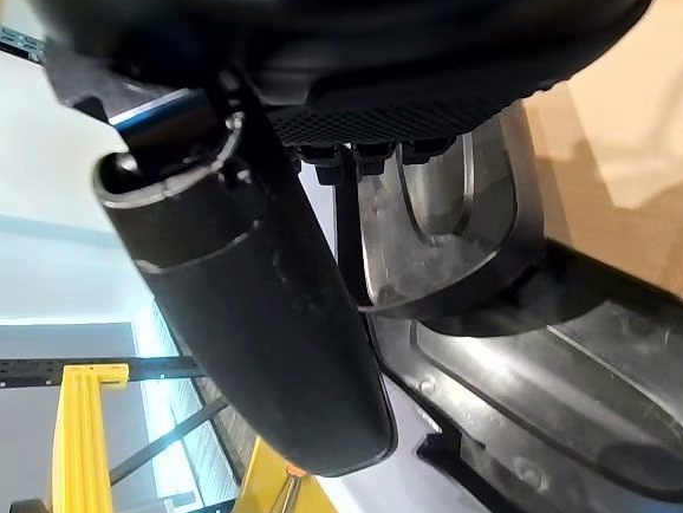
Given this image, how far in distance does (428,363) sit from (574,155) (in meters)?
0.17

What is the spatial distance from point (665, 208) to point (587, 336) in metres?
0.08

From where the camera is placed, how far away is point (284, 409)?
69 mm

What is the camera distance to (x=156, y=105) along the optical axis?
5.1 centimetres

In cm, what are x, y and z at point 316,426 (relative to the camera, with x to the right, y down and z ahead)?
(-0.5, 3.5, 7.3)

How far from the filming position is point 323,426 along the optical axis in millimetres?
73

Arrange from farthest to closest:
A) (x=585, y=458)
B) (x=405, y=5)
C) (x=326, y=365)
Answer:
(x=585, y=458) > (x=326, y=365) > (x=405, y=5)

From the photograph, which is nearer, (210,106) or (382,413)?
(210,106)

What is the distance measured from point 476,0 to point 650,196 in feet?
0.70

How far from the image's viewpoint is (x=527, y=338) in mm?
211

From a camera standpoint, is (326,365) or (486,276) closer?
(326,365)

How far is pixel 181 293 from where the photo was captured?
0.06 meters

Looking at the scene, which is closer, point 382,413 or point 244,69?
point 244,69

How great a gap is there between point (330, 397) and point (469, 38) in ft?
0.21

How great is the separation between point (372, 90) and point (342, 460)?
0.08 meters

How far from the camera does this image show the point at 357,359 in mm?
72

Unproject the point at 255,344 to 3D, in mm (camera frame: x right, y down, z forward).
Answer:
(-15, 15, 62)

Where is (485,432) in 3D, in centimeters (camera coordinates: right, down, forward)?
(8.8, 10.8, 21.7)

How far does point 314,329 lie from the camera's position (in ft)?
0.21

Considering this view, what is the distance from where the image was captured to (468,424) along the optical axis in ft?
0.73

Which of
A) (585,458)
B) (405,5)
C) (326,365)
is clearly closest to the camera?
(405,5)

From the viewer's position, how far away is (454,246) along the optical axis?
236 mm
